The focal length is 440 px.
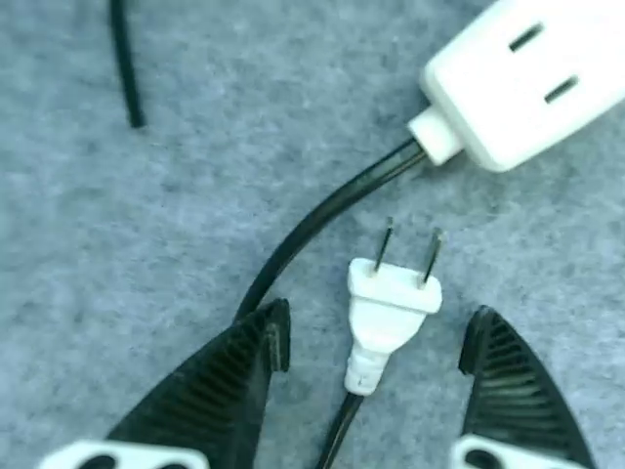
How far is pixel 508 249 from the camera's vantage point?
0.122 metres

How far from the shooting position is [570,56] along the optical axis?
0.289 ft

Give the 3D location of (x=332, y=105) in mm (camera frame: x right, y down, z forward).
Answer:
(2, -33, 112)

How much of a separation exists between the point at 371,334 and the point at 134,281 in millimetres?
71

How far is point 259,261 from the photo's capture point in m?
0.126

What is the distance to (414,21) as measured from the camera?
10.6 centimetres

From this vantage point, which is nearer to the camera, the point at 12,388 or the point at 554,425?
the point at 554,425

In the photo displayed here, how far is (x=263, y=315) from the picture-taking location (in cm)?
11.3

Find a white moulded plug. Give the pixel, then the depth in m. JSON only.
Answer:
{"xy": [391, 294], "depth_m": 0.120}

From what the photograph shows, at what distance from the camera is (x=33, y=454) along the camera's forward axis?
0.505ft

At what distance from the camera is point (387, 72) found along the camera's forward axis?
109mm

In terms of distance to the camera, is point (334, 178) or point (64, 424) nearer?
point (334, 178)

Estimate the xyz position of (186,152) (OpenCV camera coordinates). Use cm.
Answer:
(-3.7, -2.2, 11.7)

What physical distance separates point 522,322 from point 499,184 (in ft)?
0.140

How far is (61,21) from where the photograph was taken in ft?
0.356

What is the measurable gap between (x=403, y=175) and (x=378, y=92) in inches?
0.87

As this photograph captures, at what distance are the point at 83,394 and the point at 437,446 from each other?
0.382 ft
